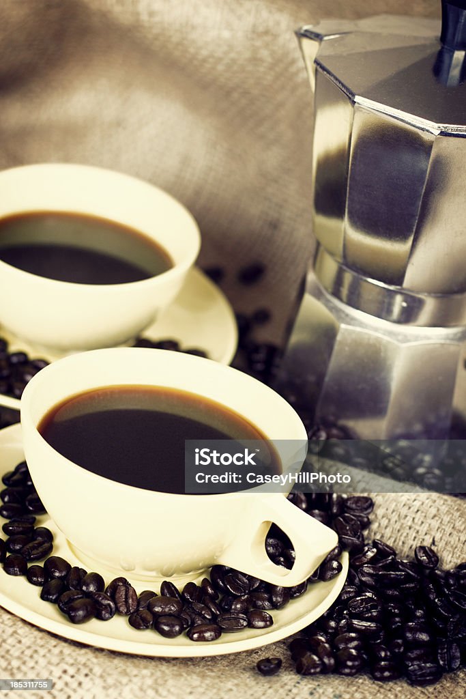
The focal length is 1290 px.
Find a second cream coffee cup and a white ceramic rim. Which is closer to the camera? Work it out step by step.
Second cream coffee cup: pixel (166, 515), depth ≈ 40.0 cm
White ceramic rim: pixel (175, 358), depth ≈ 46.0 cm
Comparison: 40.0 < 46.0
Answer: second cream coffee cup
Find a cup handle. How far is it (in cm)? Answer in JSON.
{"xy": [294, 528], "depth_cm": 40.1}
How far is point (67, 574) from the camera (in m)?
0.43
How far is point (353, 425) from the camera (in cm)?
54.0
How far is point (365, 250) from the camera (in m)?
0.49
